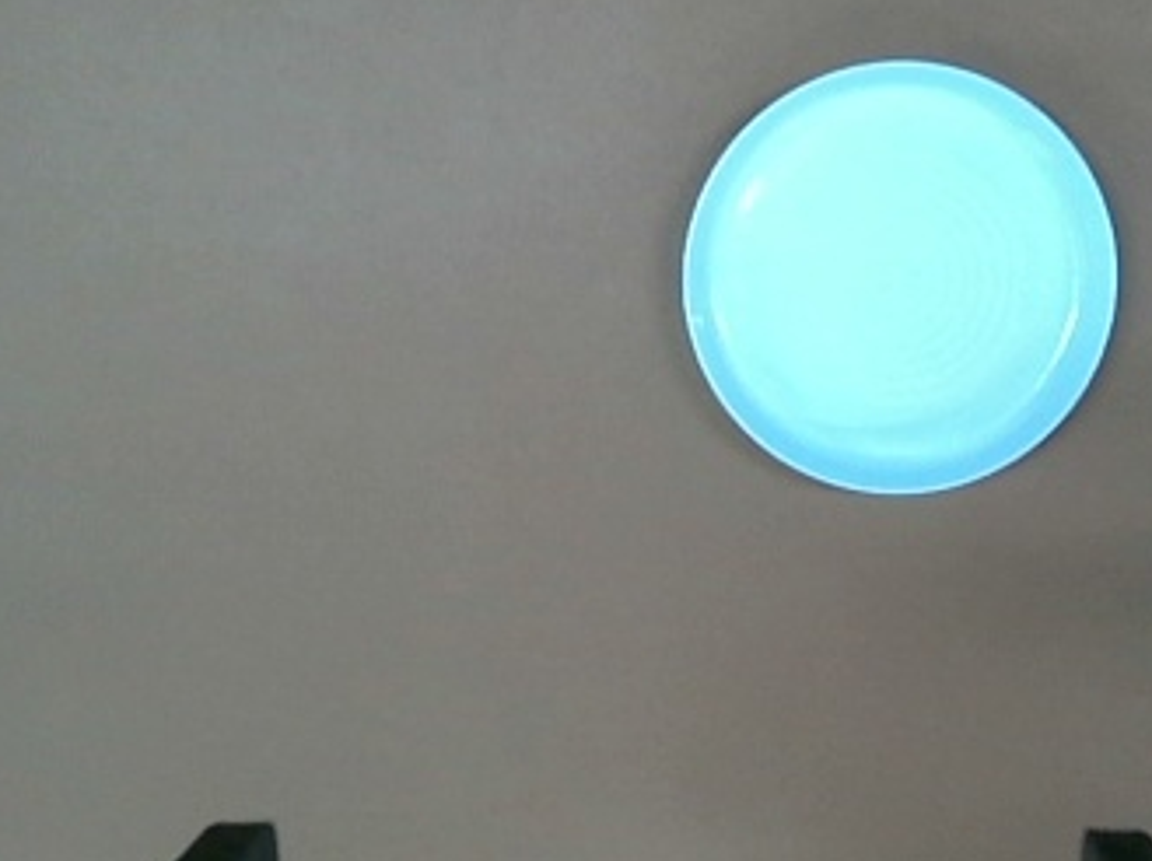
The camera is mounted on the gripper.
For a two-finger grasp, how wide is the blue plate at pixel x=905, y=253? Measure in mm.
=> approximately 186 mm
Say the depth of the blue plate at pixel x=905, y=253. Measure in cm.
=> approximately 59.2 cm
